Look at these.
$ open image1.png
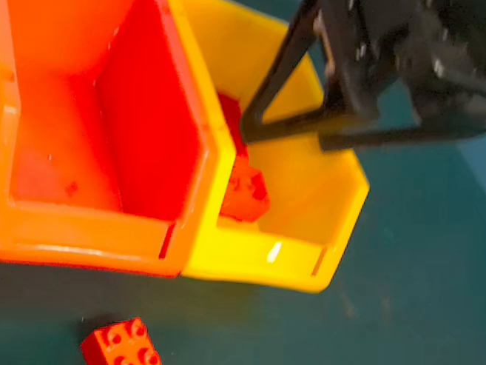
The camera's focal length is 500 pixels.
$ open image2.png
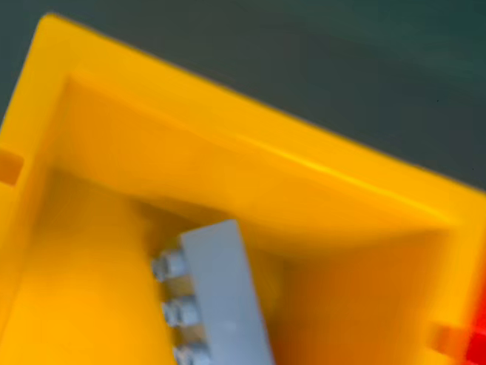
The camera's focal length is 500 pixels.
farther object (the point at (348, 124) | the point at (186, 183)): point at (348, 124)
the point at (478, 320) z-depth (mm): 147
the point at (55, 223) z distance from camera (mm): 182
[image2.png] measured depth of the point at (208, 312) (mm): 163
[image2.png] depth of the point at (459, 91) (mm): 263
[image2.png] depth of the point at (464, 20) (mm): 269
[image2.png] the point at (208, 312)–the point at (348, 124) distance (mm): 109
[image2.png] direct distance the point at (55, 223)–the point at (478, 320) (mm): 131
